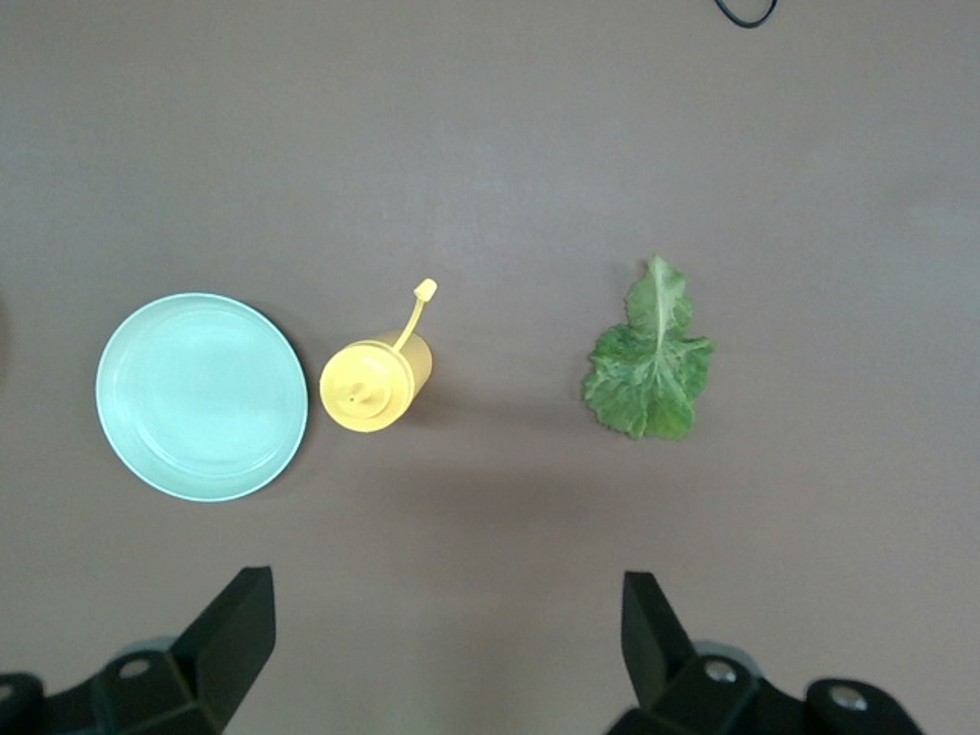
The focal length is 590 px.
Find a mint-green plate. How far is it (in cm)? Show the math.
Pixel: (202, 401)
Edge pixels: (125, 321), (278, 473)
Size in the image = √((278 - 125)² + (473 - 321)²) = 216 px
Real size ≈ 19.8 cm
Distance = focal length · real size / size in the image = 590 · 19.8 / 216 = 54.1 cm
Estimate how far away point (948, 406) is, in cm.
58.0
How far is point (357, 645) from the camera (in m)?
0.611
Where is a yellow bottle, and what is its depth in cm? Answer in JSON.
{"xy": [375, 375], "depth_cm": 40.3}
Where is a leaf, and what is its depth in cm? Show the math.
Pixel: (645, 382)
Edge pixels: (620, 431), (687, 298)
Size in the image = √((687 - 620)² + (431 - 298)²) = 149 px
Real size ≈ 14.1 cm
Distance = focal length · real size / size in the image = 590 · 14.1 / 149 = 55.8 cm
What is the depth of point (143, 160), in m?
0.547
